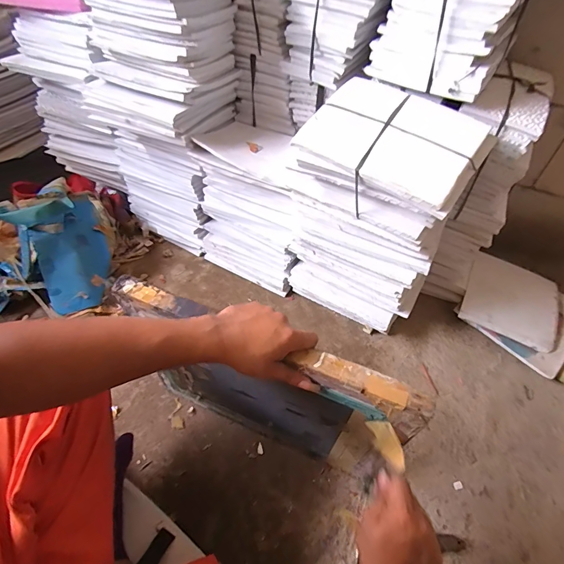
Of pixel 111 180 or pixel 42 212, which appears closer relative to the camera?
pixel 42 212

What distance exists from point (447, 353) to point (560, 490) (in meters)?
0.311

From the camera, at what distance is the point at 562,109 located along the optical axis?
0.761 meters

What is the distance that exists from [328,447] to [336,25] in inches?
29.52

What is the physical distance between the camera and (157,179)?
0.924 m

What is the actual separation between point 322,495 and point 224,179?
683 millimetres

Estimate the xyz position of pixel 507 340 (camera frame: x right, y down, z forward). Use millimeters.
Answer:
(526, 136, 824)

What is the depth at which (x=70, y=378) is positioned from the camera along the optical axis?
1.148ft

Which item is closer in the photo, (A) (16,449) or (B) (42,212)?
(A) (16,449)

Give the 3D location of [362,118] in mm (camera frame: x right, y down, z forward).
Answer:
(140, -286, 616)

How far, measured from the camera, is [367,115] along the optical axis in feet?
2.013

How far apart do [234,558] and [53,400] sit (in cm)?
44.2

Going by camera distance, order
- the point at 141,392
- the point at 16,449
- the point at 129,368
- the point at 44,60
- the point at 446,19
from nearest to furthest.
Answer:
the point at 129,368 < the point at 16,449 < the point at 446,19 < the point at 141,392 < the point at 44,60

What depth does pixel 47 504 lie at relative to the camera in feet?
1.407

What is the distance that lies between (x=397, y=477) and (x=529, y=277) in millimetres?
714

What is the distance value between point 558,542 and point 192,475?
650mm

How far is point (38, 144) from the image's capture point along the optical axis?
1.175 meters

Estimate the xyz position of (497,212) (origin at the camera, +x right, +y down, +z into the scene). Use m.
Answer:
(0.446, -0.143, 0.730)

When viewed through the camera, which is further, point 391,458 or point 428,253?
point 428,253

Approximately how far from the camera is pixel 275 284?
3.068ft

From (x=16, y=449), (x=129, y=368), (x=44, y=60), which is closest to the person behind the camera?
(x=129, y=368)

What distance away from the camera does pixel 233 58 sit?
29.89 inches

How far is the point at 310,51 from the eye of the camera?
0.674m
